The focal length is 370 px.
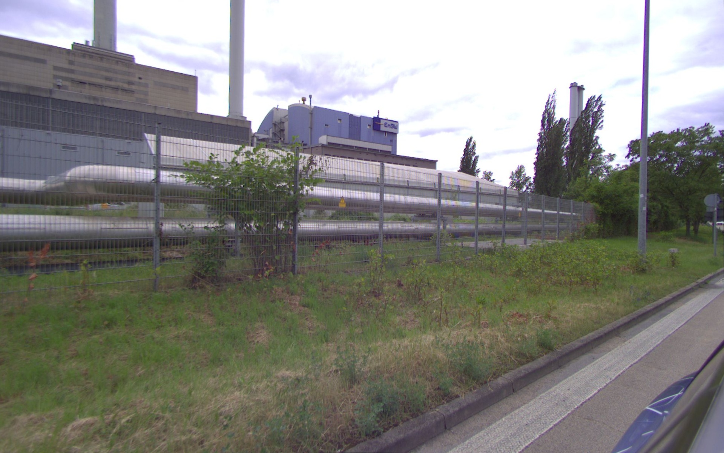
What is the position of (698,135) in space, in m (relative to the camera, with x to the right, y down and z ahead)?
(31.69, -7.74, 34.70)

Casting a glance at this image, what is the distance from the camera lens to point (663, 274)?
33.1ft

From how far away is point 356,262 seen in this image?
29.8ft

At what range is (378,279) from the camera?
318 inches

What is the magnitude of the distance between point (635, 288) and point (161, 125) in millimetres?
9738

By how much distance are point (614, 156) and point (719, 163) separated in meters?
18.5

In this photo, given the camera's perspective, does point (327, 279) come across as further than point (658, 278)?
No

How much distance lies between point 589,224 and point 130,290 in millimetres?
26097

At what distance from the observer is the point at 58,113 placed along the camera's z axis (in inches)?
188

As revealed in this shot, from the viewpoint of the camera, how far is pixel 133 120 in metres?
5.33

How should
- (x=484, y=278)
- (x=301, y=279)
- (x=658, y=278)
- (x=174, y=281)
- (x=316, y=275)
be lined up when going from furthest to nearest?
(x=658, y=278), (x=484, y=278), (x=316, y=275), (x=301, y=279), (x=174, y=281)

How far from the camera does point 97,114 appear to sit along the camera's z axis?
5.08m

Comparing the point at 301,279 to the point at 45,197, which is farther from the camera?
the point at 45,197

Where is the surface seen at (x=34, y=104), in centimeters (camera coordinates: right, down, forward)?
(-397, -139, 461)

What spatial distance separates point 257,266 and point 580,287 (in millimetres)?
7161

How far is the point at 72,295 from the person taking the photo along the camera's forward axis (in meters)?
5.00

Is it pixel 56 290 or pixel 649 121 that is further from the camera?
pixel 649 121

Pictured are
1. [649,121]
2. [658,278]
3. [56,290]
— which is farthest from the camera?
[649,121]

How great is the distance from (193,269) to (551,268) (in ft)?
31.1

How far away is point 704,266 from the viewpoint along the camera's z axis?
41.6ft

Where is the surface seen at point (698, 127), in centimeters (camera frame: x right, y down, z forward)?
(3327, -886, 3646)

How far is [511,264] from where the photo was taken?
1112 cm

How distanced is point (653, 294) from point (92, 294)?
9.90 meters
